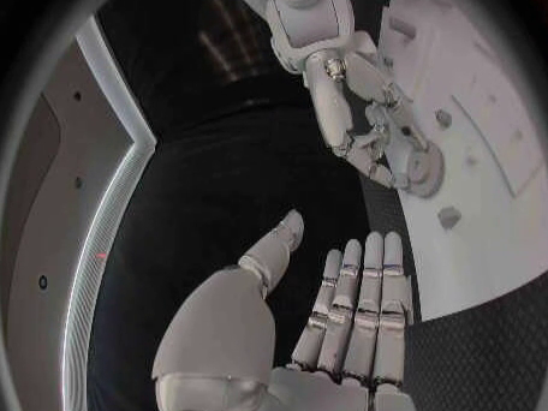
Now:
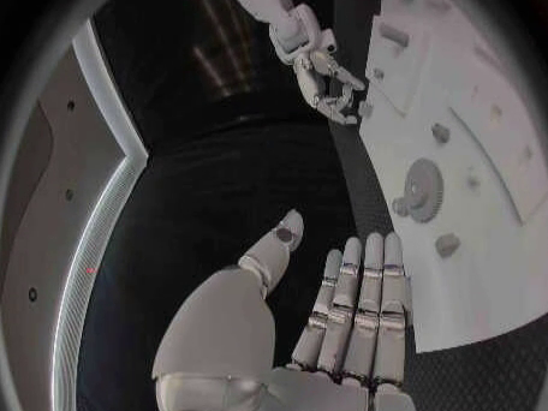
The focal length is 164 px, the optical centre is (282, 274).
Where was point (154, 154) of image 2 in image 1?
[163, 140]
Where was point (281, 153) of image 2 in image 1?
[290, 137]
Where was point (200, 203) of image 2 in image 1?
[209, 187]
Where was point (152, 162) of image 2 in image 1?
[160, 148]
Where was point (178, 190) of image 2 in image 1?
[187, 175]
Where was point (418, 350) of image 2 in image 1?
[423, 318]
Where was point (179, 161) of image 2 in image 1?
[187, 147]
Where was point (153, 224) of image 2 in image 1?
[162, 208]
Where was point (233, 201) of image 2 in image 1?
[243, 184]
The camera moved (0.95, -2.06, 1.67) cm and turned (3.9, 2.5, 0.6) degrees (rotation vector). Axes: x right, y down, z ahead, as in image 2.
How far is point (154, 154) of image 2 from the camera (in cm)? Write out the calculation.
Match in image 1: (163, 140)
Lens distortion: too large to triangulate
Estimated depth ≈ 123.5 cm
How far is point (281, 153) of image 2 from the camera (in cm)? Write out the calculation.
Match in image 1: (290, 137)
Lens distortion: too large to triangulate
Estimated depth ≈ 103.6 cm
